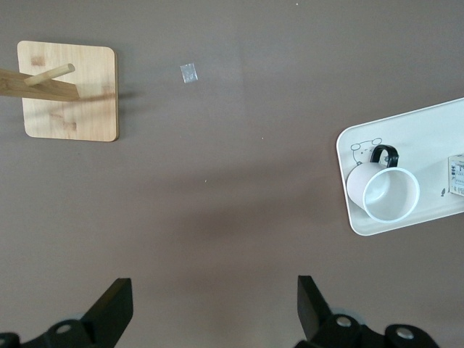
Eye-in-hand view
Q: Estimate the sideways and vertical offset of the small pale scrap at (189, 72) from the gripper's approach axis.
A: left by 6.8 centimeters; up by 21.4 centimeters
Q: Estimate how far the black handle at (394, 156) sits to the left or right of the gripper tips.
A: right by 26.9 centimeters
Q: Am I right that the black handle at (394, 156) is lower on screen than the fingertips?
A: no
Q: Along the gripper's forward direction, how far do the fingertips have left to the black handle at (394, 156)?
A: approx. 29.6 centimeters
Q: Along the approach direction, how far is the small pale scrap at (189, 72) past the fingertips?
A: approx. 34.2 centimeters
